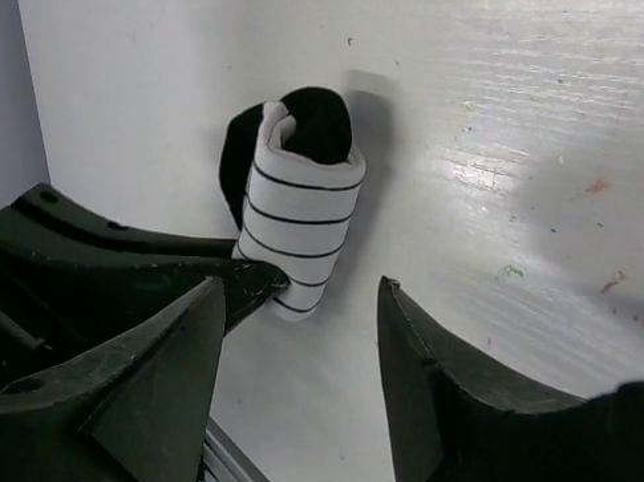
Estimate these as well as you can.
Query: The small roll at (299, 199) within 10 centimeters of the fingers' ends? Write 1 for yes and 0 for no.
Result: 1
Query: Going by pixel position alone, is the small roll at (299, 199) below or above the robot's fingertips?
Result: above
